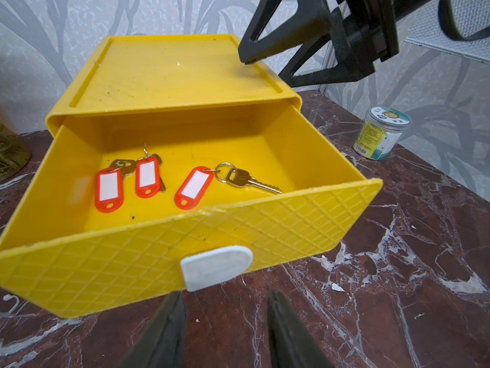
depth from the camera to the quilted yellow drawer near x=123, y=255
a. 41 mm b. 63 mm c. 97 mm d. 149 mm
c
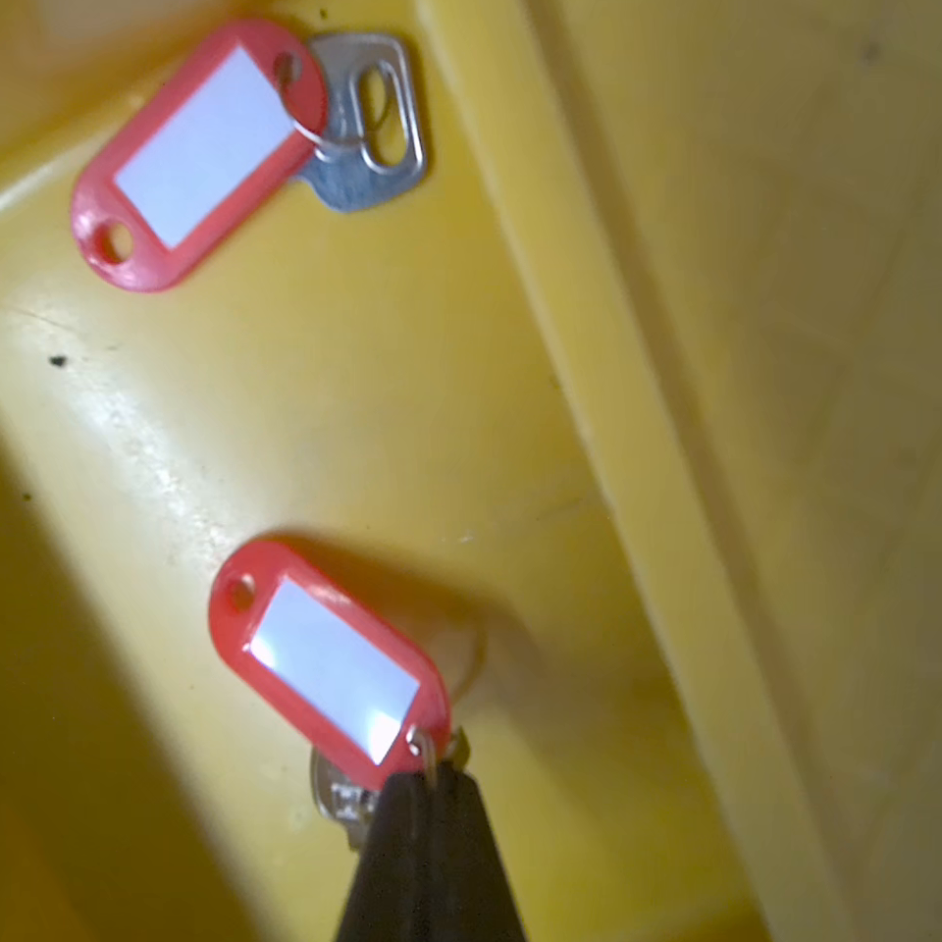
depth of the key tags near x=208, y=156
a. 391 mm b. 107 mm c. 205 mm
b
